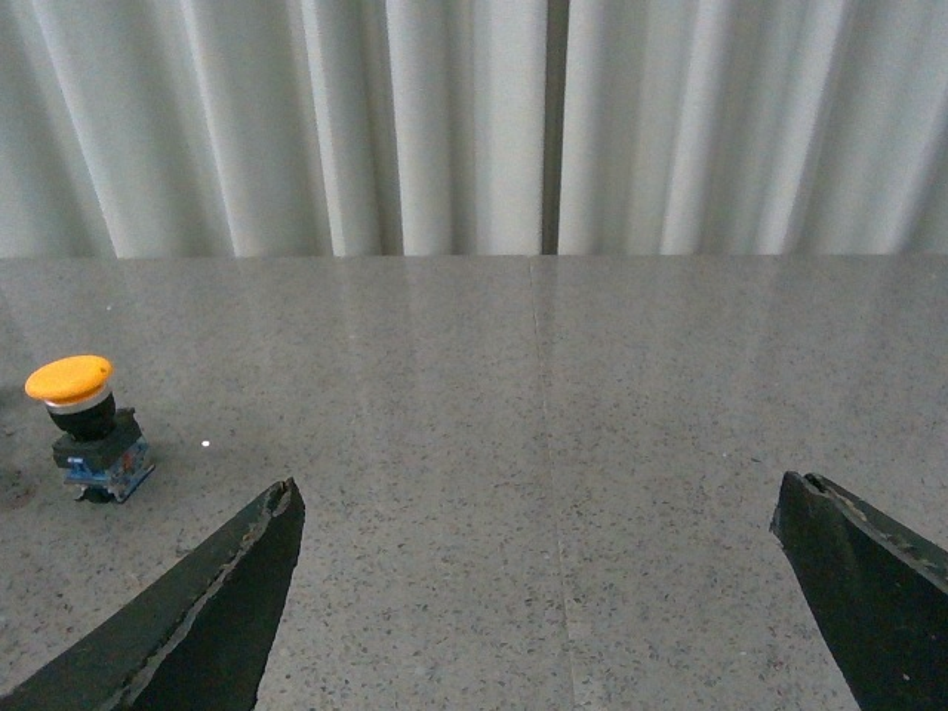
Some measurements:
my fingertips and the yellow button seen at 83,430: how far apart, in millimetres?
About 297 mm
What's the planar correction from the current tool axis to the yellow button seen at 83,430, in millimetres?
214 mm to the left, then 115 mm down
